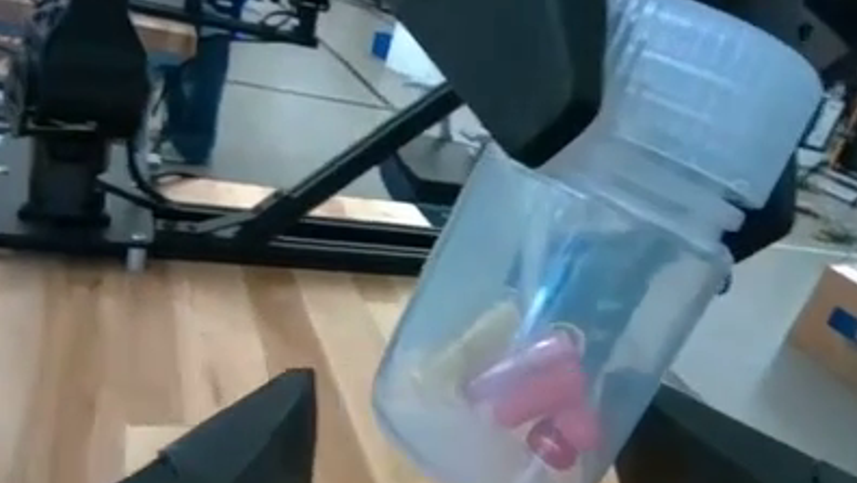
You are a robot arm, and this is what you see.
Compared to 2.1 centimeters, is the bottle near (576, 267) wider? yep
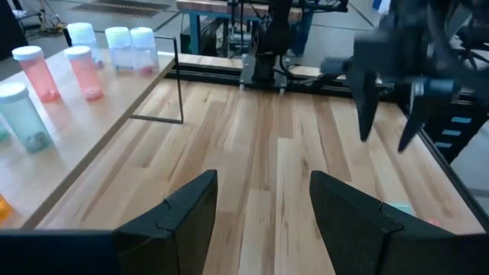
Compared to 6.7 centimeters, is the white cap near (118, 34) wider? nope
